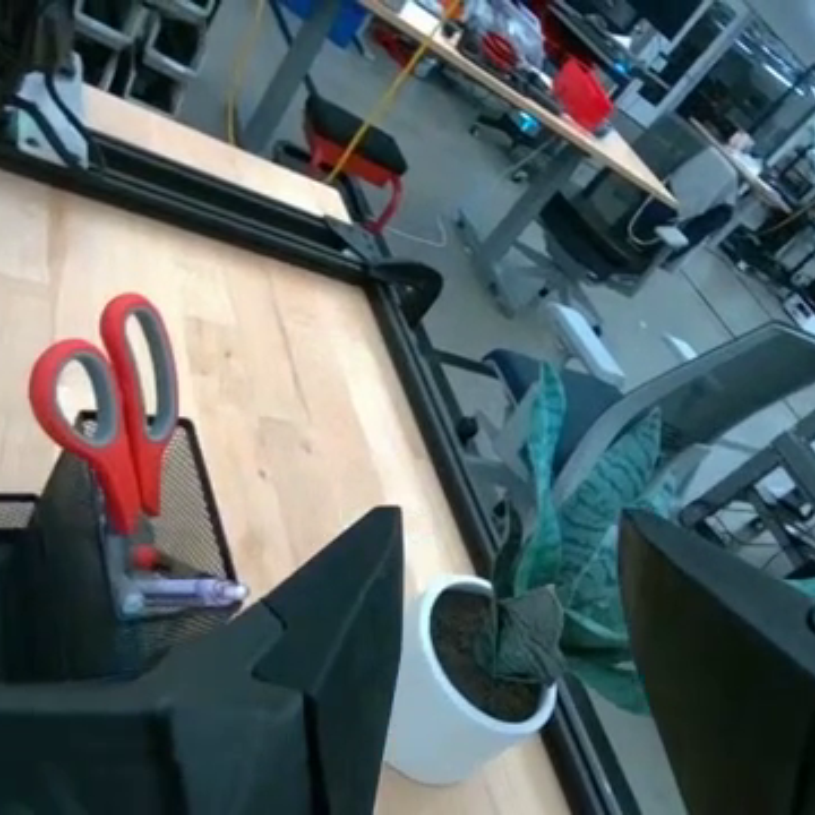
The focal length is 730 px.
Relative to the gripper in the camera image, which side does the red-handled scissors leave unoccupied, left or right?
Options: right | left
right
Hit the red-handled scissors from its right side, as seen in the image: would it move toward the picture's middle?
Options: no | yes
no
